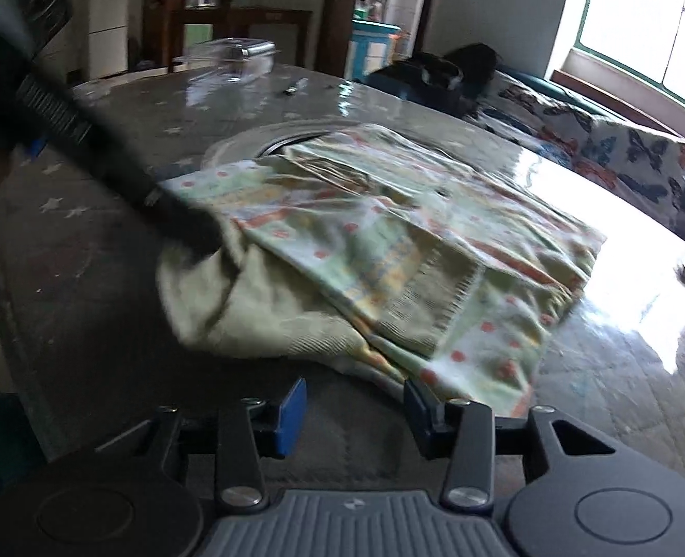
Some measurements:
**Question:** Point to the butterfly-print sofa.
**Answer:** x=613, y=150

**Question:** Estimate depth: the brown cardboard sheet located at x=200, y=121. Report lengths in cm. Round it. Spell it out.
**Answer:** Can't see any brown cardboard sheet.

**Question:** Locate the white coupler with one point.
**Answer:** No white coupler visible.

